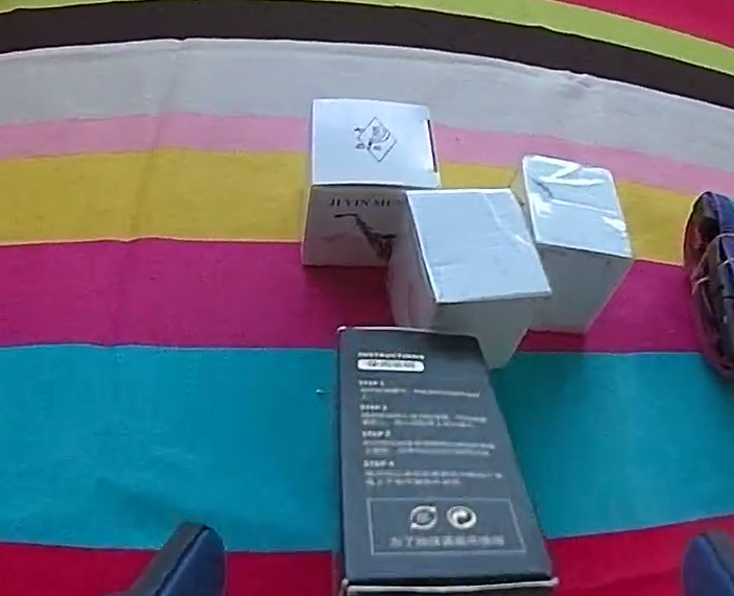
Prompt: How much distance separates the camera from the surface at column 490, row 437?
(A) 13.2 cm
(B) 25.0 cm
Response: (A) 13.2 cm

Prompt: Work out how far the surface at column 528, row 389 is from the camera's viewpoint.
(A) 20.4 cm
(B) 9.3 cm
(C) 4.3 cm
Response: (A) 20.4 cm

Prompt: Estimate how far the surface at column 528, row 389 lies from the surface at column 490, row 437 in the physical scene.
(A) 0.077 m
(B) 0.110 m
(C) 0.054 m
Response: (A) 0.077 m

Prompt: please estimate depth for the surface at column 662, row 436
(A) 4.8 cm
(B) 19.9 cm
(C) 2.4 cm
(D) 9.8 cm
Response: (B) 19.9 cm

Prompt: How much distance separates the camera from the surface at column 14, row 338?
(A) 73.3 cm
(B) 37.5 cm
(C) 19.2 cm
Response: (C) 19.2 cm

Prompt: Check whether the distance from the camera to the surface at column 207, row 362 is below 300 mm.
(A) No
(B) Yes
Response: (B) Yes

